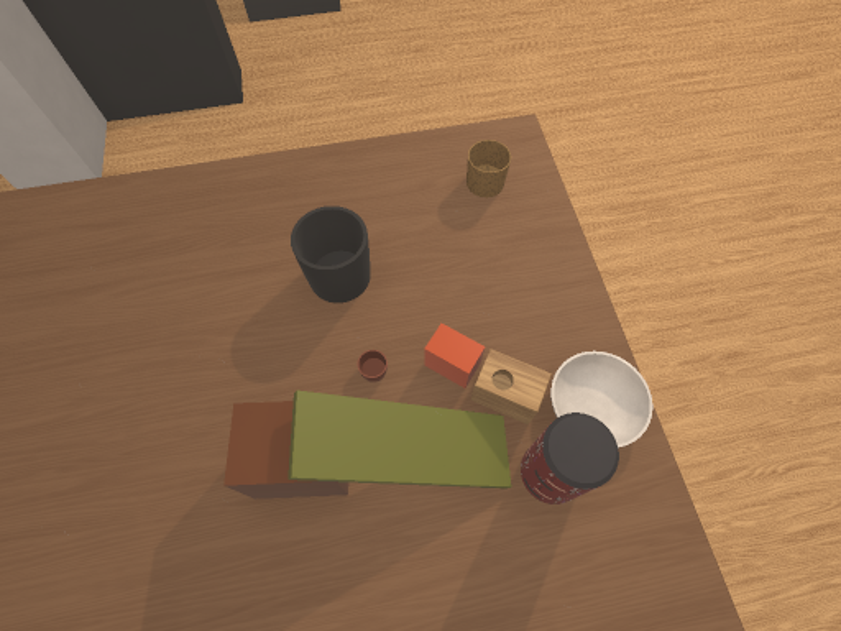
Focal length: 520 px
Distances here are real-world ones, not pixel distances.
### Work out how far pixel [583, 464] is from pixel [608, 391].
17.3 cm

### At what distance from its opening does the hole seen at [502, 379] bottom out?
1.5 cm

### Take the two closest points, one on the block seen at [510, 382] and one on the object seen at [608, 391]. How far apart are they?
0.6 cm

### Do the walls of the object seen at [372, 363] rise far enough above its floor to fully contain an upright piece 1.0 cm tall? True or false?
true

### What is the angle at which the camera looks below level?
64°

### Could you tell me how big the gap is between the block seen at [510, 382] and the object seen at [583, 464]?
2.2 cm

